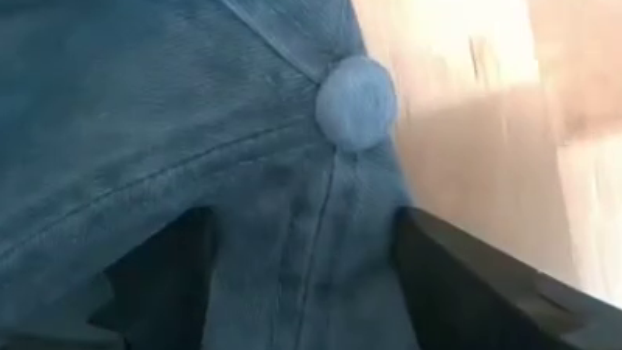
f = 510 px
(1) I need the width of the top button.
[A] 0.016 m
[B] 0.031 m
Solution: [A]
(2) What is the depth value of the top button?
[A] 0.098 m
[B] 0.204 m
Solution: [A]
